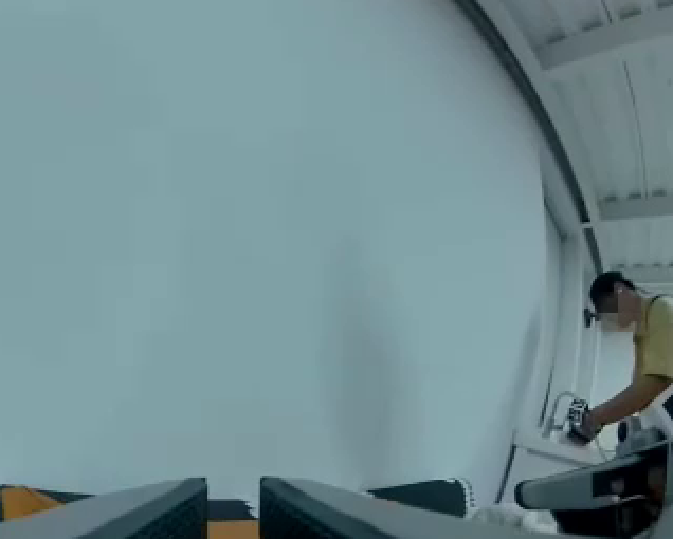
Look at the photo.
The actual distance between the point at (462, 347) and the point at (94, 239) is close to 94.7 centimeters.
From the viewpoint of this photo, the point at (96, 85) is 35.1 centimeters away.
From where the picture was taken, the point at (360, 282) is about 65.0 centimeters away.
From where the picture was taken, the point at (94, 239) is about 32.8 centimeters away.
